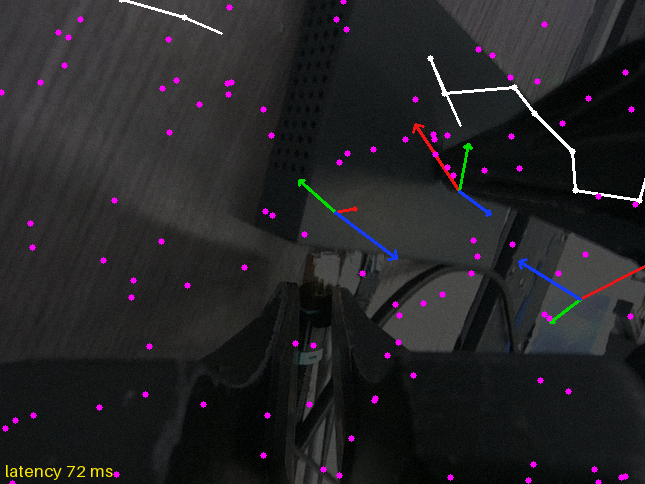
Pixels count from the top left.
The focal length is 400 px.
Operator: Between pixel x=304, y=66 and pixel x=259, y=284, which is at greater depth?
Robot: Probably pixel x=259, y=284.
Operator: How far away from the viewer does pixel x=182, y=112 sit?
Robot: I'd estimate 11.9 cm.
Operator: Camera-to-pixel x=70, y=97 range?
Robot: It's roughly 9.9 cm from the lens.
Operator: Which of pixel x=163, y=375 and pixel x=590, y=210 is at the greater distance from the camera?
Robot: Pixel x=590, y=210 is further.
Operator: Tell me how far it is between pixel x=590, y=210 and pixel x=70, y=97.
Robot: It's about 15.3 cm.
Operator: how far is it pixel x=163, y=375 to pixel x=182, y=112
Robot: It comes to 10.4 cm.
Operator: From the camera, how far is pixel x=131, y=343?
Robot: I'd say 12.6 cm.
